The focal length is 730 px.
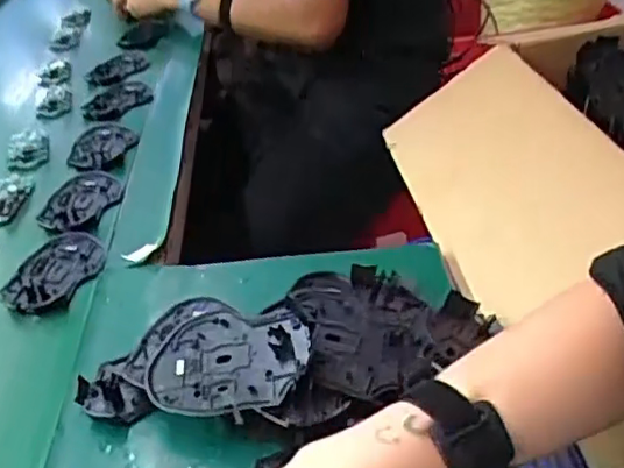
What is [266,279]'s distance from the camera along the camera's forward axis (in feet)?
2.02

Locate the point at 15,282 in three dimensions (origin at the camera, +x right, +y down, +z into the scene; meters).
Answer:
(-0.262, 0.043, 0.646)

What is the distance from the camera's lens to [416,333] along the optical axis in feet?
1.61

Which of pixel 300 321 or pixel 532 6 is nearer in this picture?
pixel 300 321

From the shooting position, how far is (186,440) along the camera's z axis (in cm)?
47.9

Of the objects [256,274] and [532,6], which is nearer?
[256,274]

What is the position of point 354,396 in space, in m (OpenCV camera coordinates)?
(0.027, 0.102, 0.460)

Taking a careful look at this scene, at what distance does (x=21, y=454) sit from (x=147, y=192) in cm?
37.6

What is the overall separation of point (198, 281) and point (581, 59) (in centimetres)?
53.2

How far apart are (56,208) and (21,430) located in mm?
300

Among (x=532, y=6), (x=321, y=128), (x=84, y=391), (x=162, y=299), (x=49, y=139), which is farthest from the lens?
(x=532, y=6)

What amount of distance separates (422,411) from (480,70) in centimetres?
63.6

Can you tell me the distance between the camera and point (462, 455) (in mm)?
362

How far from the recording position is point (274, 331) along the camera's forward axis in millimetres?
477

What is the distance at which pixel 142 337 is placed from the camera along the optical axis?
56.1 centimetres

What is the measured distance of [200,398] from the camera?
47.5cm

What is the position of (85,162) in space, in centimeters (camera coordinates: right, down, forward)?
(-25.6, -8.1, 82.6)

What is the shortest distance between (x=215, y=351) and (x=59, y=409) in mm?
121

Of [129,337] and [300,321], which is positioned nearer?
[300,321]

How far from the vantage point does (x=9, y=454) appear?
1.598ft

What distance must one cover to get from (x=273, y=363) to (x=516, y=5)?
215.8cm

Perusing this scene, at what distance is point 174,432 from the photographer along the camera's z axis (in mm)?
488

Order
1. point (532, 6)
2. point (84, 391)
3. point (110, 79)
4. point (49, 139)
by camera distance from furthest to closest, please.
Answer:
1. point (532, 6)
2. point (110, 79)
3. point (49, 139)
4. point (84, 391)
